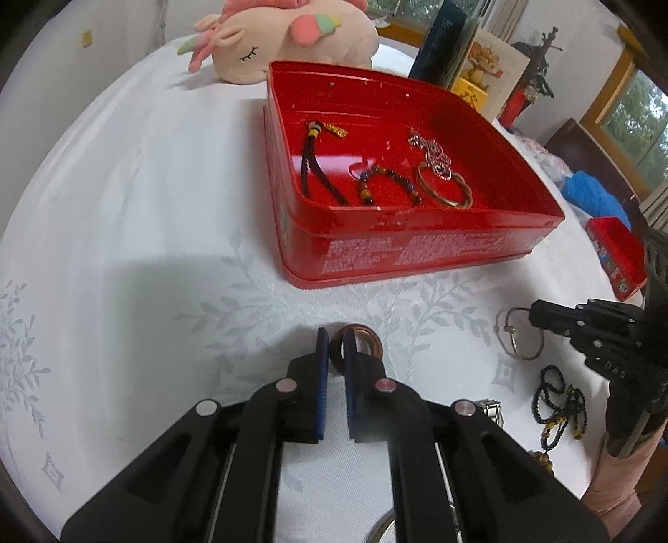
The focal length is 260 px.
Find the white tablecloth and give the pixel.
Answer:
[125, 250]

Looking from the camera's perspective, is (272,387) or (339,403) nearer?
(272,387)

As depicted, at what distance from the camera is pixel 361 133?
255 mm

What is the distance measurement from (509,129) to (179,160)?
2.670m

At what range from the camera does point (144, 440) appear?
0.087 meters

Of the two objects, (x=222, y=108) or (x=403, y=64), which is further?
(x=403, y=64)

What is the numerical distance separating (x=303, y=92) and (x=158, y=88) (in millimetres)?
272

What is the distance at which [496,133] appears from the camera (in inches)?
8.77

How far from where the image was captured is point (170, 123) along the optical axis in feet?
0.688

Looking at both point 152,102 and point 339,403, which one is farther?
point 152,102

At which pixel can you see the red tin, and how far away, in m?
[417, 255], 0.144 m

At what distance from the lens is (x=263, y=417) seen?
6.5cm

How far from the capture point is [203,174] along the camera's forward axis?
0.588 feet

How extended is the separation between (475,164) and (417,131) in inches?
3.49

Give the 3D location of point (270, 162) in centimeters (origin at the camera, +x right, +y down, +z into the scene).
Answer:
(-4.6, -8.2, 16.9)

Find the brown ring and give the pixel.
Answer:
(360,343)

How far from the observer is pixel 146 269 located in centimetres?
13.4

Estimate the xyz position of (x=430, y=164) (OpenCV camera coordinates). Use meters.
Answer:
(0.104, -0.120, 0.247)

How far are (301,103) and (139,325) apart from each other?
0.892ft

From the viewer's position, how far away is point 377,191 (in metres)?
0.208

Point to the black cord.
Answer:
(314, 166)
